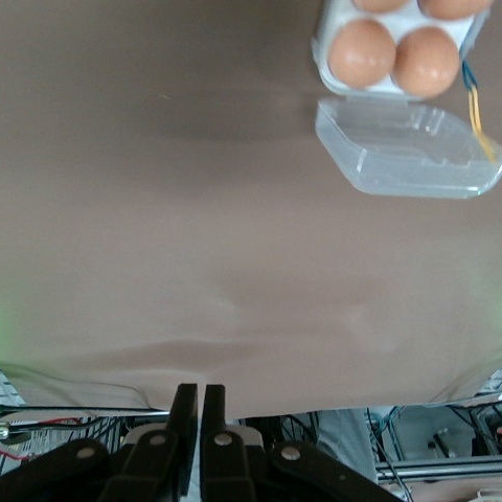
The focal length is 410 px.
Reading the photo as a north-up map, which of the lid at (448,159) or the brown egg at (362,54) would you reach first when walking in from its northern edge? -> the brown egg
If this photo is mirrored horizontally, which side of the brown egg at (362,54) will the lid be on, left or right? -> left
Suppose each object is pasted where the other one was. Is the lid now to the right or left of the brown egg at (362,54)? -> left
